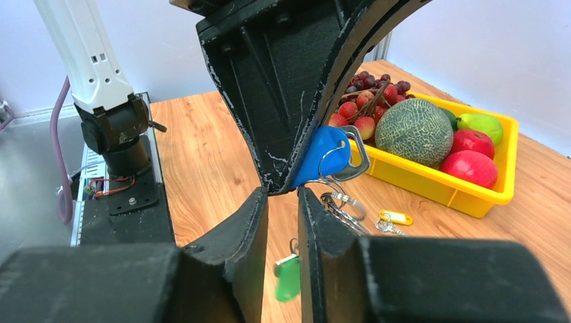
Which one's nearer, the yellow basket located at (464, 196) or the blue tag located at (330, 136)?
The blue tag
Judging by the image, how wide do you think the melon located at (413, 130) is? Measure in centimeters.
11.1 centimeters
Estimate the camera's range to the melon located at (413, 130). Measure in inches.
17.0 inches
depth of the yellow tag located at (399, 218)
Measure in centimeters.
42.7 centimeters
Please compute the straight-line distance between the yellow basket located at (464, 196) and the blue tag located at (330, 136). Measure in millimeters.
378 millimeters
